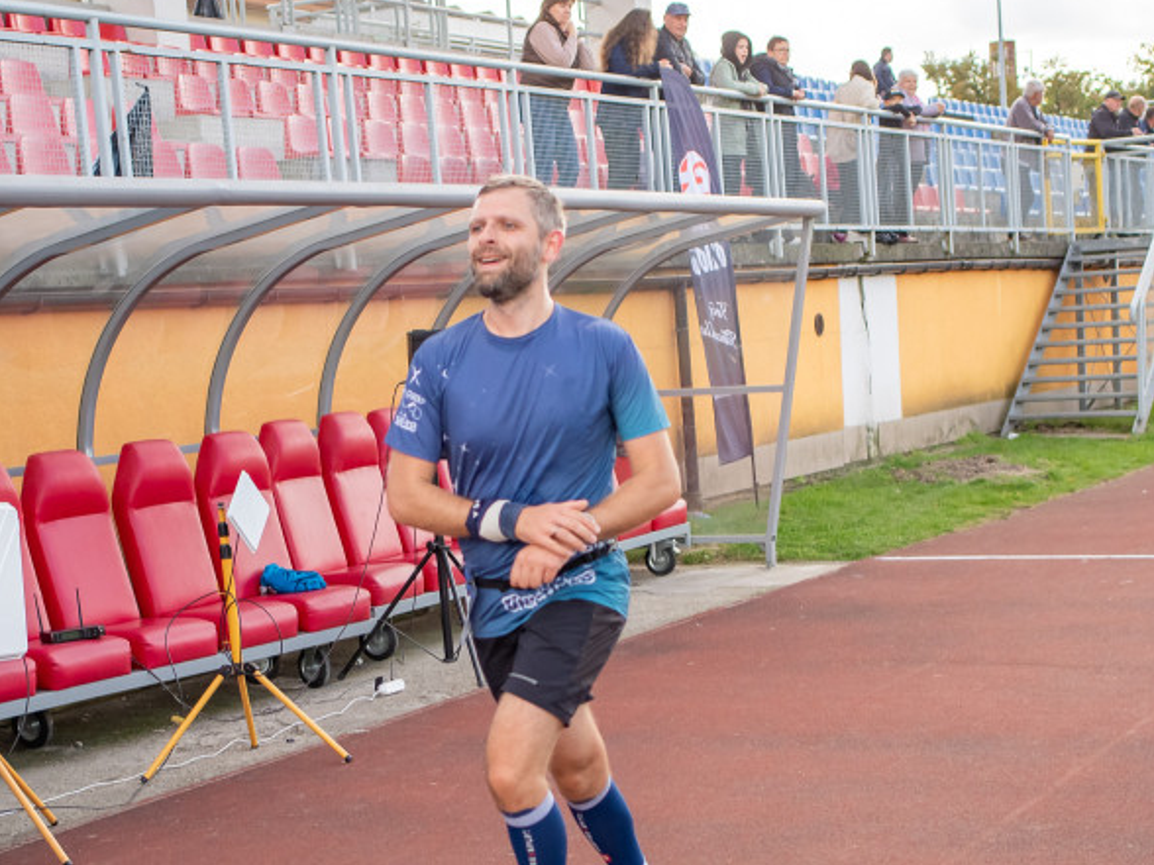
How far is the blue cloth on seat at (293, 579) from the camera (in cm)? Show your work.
Opposite edges: (260, 575), (325, 587)
Actual size ≈ 38.3 cm
Apparent size = sqrt((325 - 260)^2 + (587 - 575)^2) = 66 px
Focal length ≈ 1770 px
Distance = focal length * actual size / apparent size = 1770 * 38.3 / 66 = 1027.1 cm
